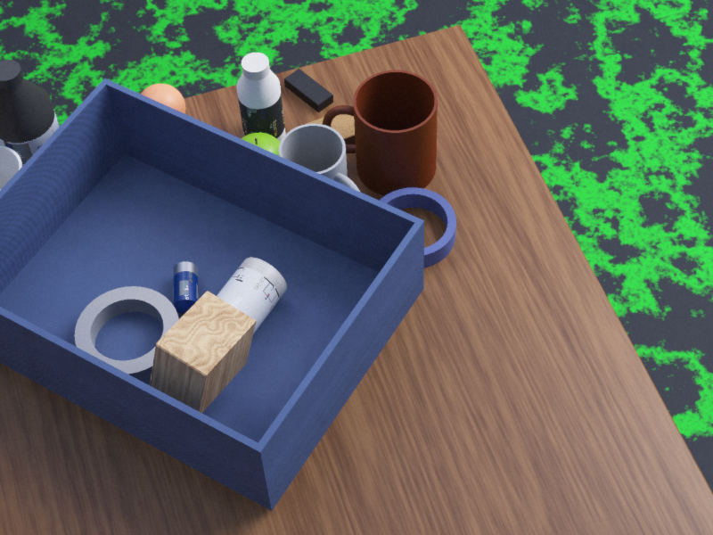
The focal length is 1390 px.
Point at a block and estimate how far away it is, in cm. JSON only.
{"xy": [202, 352], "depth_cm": 131.1}
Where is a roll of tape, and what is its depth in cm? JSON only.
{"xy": [119, 306], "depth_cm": 147.1}
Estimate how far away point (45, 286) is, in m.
1.51
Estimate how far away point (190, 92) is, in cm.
256.8
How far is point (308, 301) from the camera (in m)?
1.48
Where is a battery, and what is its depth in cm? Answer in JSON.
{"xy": [184, 285], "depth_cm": 146.9}
